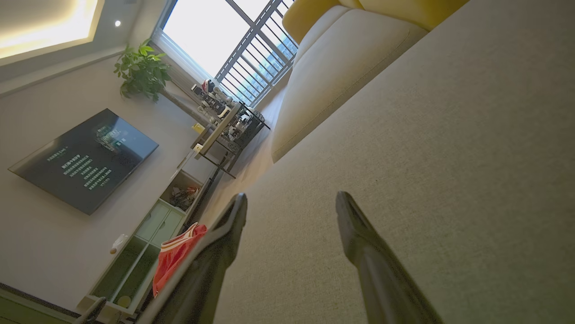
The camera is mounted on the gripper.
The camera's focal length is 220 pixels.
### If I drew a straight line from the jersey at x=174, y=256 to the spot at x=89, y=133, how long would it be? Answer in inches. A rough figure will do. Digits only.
111

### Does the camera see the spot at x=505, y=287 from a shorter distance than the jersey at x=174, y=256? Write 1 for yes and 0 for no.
1

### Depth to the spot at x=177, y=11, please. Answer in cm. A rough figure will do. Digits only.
341

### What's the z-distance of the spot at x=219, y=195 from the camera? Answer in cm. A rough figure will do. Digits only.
252

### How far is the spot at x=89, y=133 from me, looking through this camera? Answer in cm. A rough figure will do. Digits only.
238

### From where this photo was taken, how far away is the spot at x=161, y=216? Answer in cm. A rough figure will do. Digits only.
227

